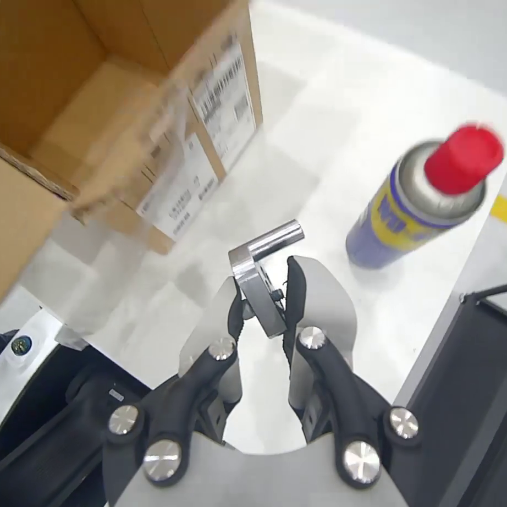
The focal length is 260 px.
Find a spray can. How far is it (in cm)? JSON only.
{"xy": [432, 190], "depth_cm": 16.1}
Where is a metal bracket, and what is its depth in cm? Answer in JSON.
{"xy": [263, 299], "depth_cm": 11.3}
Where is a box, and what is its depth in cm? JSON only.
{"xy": [60, 105], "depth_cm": 38.9}
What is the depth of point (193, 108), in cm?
23.9
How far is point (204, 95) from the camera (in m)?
0.241
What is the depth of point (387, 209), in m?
0.194
